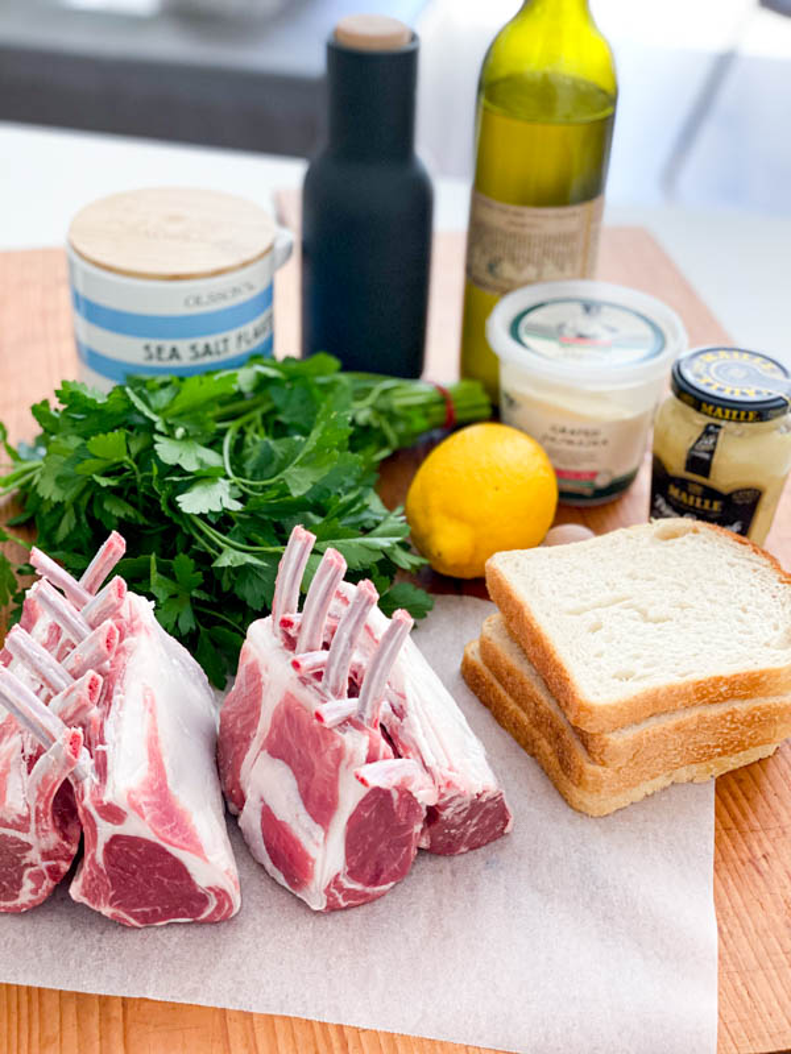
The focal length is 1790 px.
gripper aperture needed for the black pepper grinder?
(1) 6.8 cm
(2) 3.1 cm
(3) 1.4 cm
(1) 6.8 cm
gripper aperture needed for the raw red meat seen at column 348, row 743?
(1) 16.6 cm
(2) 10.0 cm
(2) 10.0 cm
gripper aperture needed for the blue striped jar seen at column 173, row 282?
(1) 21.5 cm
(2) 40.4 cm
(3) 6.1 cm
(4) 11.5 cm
(4) 11.5 cm
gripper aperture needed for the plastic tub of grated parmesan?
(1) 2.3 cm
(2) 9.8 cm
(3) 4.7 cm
(2) 9.8 cm
